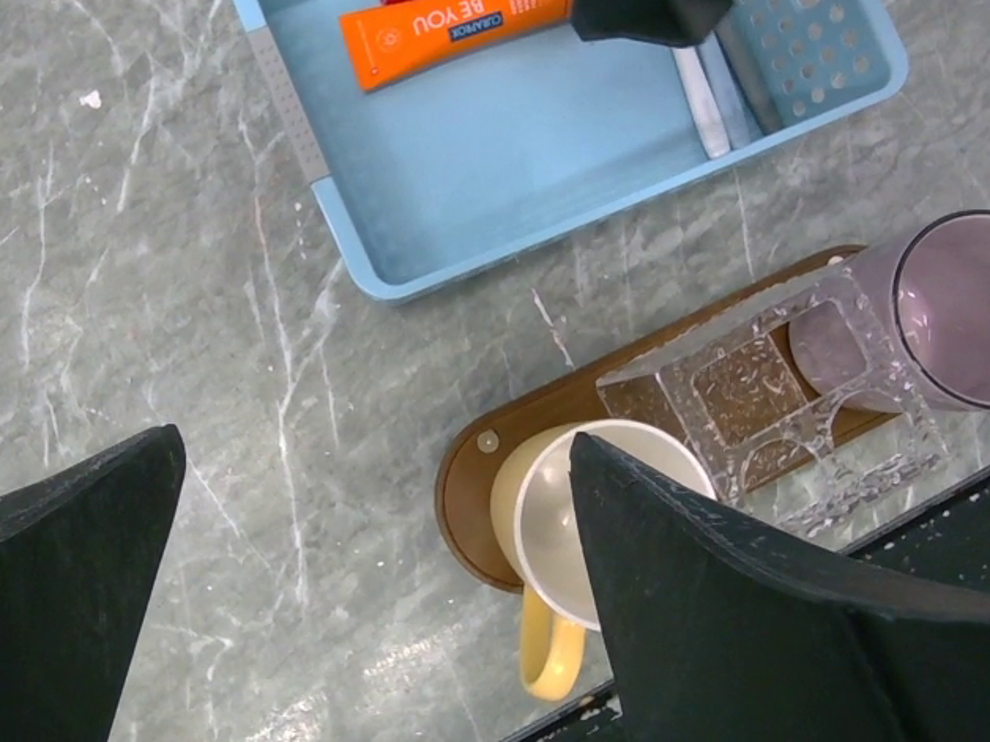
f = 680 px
Query: Looking at this frame, how far are the fingertips from the brown wooden tray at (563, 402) (mm)? Number only.
Result: 236
Query: Relative to the fingertips, is the cream mug or the mauve cup nearer?
Result: cream mug
